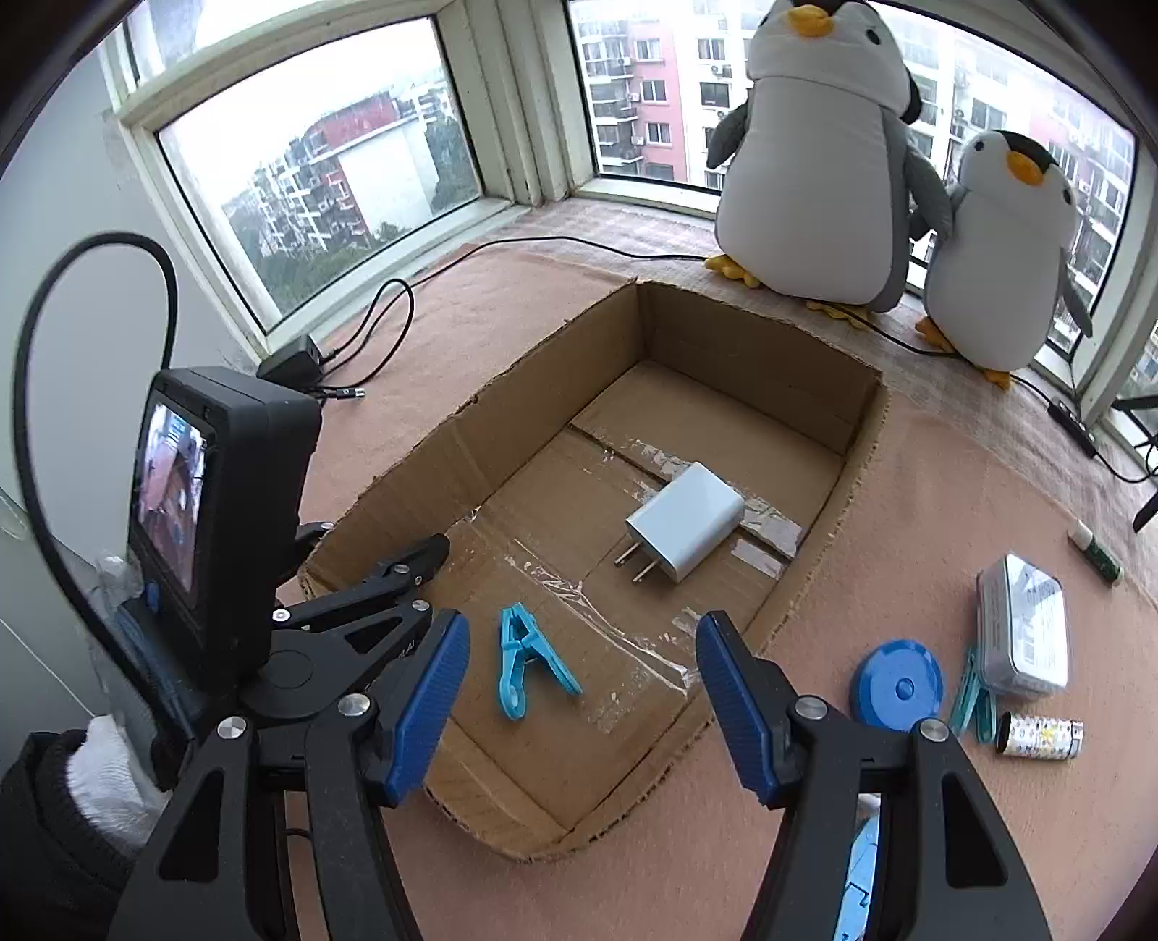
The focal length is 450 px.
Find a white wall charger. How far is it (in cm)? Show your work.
Pixel: (683, 533)
Edges: (649, 499), (704, 558)
Apparent size = √((704 - 649)² + (558 - 499)²) = 81 px
Actual size ≈ 3.8 cm
Distance from the camera = focal length · actual size / apparent size = 450 · 3.8 / 81 = 21.1 cm
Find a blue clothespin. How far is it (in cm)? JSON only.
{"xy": [512, 667], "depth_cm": 18.0}
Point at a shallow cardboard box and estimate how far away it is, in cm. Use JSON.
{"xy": [730, 355], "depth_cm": 25.0}
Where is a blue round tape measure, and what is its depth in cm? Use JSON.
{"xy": [897, 685], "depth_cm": 15.4}
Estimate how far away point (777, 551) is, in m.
0.21
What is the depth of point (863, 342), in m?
0.29
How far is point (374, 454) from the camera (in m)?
0.30
